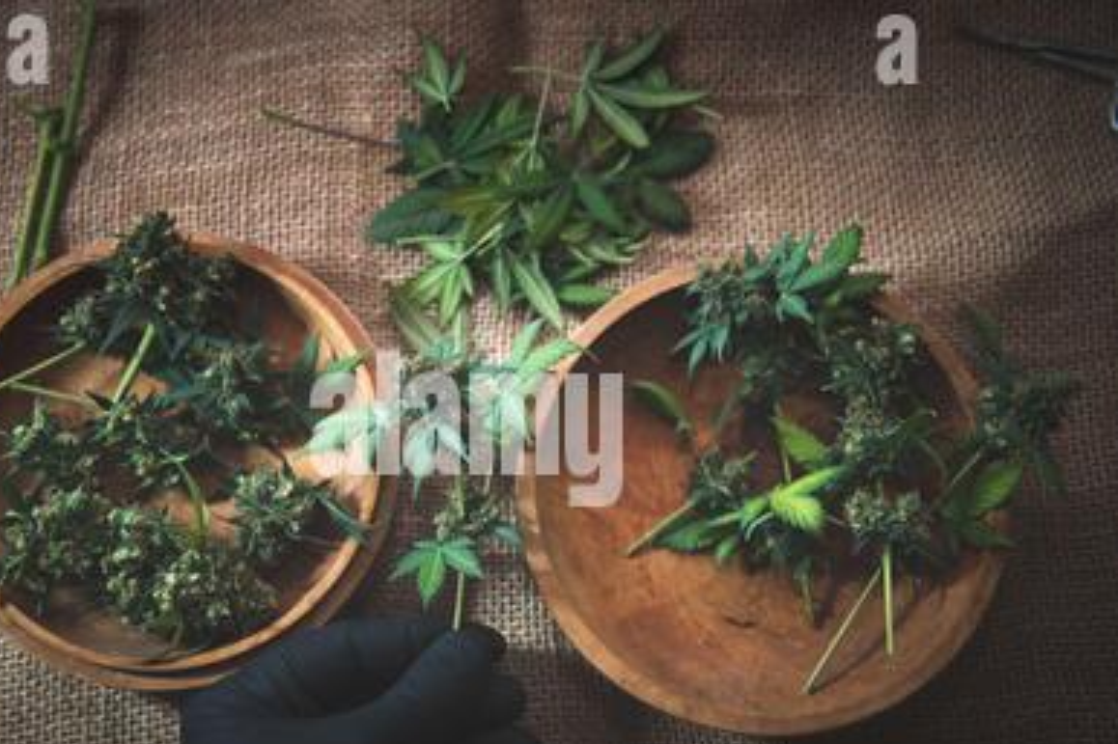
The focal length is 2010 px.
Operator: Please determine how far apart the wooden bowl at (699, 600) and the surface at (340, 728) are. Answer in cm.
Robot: 18
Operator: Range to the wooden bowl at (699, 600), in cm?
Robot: 94
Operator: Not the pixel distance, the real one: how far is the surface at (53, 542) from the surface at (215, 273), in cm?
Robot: 14
